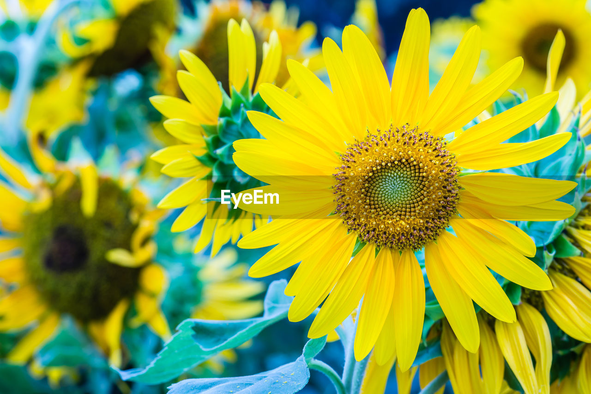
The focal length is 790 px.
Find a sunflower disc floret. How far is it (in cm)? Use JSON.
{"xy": [398, 188], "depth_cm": 36.9}
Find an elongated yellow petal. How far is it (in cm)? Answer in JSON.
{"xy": [515, 188], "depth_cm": 34.9}
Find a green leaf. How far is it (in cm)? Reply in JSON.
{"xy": [208, 340], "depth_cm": 40.7}
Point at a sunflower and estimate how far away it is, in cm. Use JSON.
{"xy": [399, 192], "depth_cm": 36.8}
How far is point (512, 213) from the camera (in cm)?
35.2
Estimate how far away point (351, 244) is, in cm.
36.5
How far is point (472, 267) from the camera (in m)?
0.353
